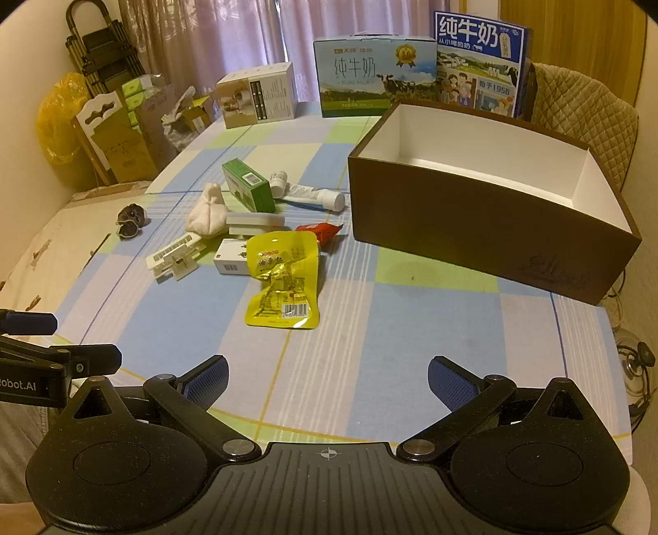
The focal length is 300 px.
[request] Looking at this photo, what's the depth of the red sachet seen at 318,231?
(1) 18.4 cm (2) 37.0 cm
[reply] (2) 37.0 cm
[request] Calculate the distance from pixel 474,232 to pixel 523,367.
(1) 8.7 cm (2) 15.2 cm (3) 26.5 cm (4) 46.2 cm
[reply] (2) 15.2 cm
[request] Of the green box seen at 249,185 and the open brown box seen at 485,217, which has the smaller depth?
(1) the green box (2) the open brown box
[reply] (2) the open brown box
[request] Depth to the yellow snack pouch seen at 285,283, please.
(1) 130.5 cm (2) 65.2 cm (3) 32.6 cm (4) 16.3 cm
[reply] (3) 32.6 cm
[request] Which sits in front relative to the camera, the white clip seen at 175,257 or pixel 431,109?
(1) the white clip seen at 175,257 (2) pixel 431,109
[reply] (1) the white clip seen at 175,257
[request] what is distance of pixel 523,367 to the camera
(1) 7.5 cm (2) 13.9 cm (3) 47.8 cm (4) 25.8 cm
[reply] (4) 25.8 cm
